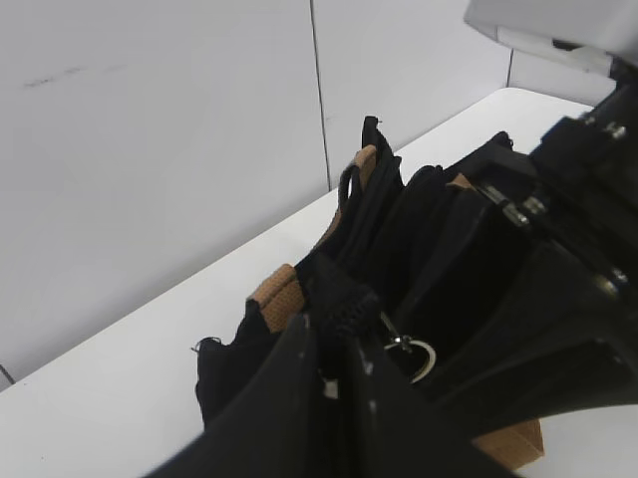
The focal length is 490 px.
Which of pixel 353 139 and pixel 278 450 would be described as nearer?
pixel 278 450

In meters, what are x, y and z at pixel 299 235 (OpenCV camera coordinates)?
(-0.024, 0.011, 0.523)

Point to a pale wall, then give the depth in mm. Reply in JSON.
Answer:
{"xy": [151, 149], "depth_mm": 432}

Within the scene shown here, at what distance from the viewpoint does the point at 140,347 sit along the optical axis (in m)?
0.413

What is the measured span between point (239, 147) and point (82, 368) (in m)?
0.244

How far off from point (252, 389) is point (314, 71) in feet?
1.555

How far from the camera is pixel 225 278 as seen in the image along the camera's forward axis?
477 mm

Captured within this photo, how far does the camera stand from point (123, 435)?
0.349m

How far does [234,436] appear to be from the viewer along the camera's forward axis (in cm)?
6.9

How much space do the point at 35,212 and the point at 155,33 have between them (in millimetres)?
170

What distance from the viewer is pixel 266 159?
20.75 inches

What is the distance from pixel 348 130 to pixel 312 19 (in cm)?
14.5

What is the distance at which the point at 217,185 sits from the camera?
0.498m

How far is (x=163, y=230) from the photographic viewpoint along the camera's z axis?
1.568ft

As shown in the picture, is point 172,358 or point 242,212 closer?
point 172,358

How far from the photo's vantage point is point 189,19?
0.405 metres

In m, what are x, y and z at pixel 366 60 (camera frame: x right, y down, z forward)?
(0.051, -0.190, 0.564)

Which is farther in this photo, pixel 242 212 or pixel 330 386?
pixel 242 212
